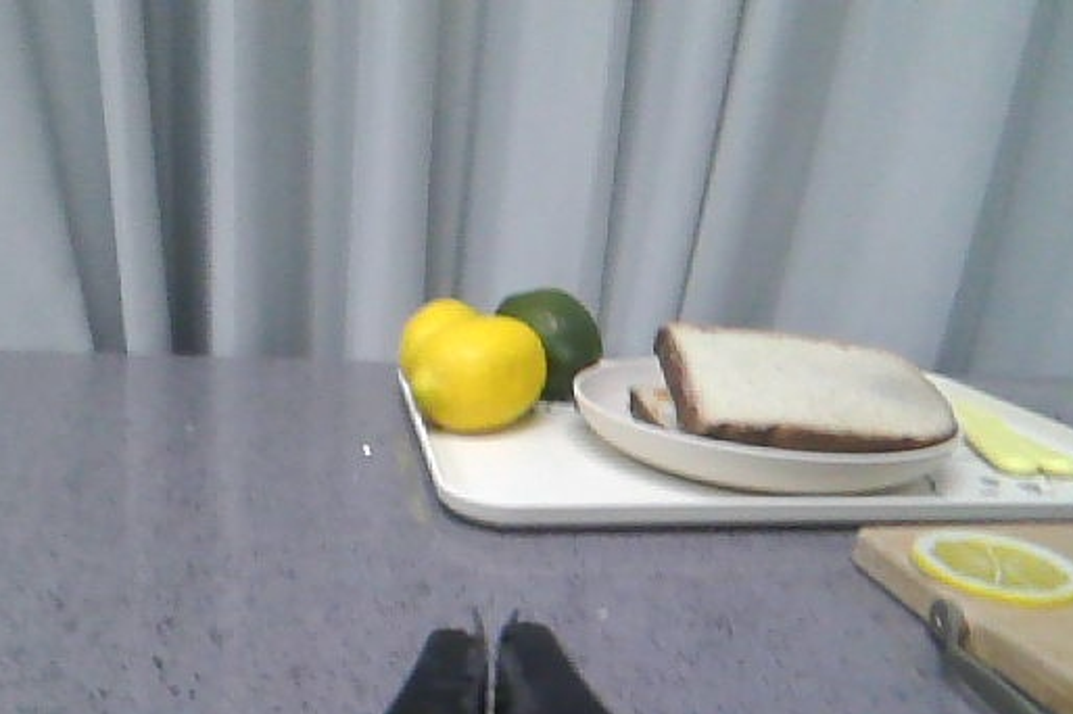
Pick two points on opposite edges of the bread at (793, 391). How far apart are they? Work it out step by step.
Actual size ≈ 14.1 cm
Edge pixels: (664, 377), (950, 409)
Size in pixels = √((950 − 664)² + (409 − 377)²) = 288 px
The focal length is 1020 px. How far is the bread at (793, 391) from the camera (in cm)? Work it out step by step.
Distance = focal length × actual size / size in pixels = 1020 × 14.1 / 288 = 49.9 cm
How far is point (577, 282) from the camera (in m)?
0.723
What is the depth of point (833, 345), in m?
0.552
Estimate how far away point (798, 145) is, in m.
0.778
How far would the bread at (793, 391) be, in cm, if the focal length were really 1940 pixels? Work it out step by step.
Distance = focal length × actual size / size in pixels = 1940 × 14.1 / 288 = 95.0 cm
